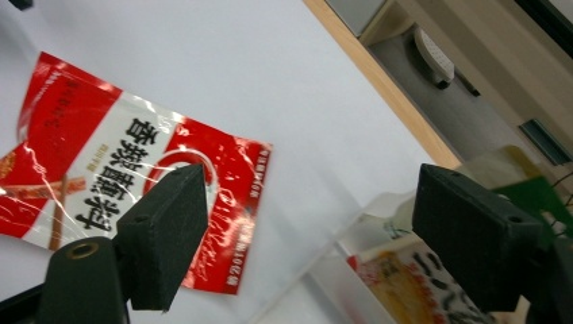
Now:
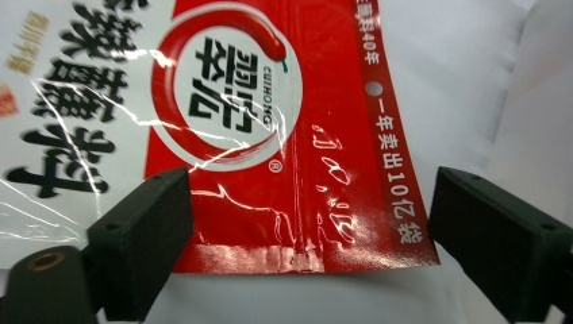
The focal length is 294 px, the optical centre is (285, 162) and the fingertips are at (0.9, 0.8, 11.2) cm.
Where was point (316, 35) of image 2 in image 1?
[231, 176]
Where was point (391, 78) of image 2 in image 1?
[257, 208]
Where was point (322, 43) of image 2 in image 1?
[232, 181]
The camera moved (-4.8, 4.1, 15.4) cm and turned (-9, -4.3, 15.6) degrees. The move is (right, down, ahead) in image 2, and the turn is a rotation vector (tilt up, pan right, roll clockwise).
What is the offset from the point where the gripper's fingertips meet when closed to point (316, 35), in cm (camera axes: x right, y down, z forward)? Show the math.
In image 1: (231, 176)
Lens distortion: small
Without the rotation = (231, 176) rotated by (9, 4.3, -15.6) degrees = (253, 141)
Parallax in y = 141 - 35 = 106 px
Pixels from centre = 141 - 162 = -21 px
Depth = (focal length · move down - pixels from centre · move ahead) / parallax = (294 · 4.1 - (-21) · 15.4) / 106 = (1205.4 - (-323.4)) / 106 = 1528.8 / 106 = 14.4 cm
Right of the camera = (x - centre x) · depth / focal length = (316 - 285) · 14.4 / 294 = 1.5 cm
Down from the camera = (y - centre y) · depth / focal length = (35 - 162) · 14.4 / 294 = -6.2 cm
From the fingertips = (right, down, depth) - fingertips = (1.5, -6.2, 14.4) - (0.9, 0.8, 11.2) = (0.6, -7.0, 3.2) cm
If I closed now, would that point be between the fingertips? no
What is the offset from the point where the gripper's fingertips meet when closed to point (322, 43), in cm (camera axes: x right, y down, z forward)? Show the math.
In image 1: (232, 181)
Lens distortion: small
Without the rotation = (232, 181) rotated by (9, 4.3, -15.6) degrees = (255, 146)
Parallax in y = 146 - 43 = 103 px
Pixels from centre = 146 - 162 = -16 px
Depth = (focal length · move down - pixels from centre · move ahead) / parallax = (294 · 4.1 - (-16) · 15.4) / 103 = (1205.4 - (-246.4)) / 103 = 1451.8 / 103 = 14.1 cm
Right of the camera = (x - centre x) · depth / focal length = (322 - 285) · 14.1 / 294 = 1.8 cm
Down from the camera = (y - centre y) · depth / focal length = (43 - 162) · 14.1 / 294 = -5.7 cm
From the fingertips = (right, down, depth) - fingertips = (1.8, -5.7, 14.1) - (0.9, 0.8, 11.2) = (0.9, -6.5, 2.9) cm
If I closed now, would that point be between the fingertips? no
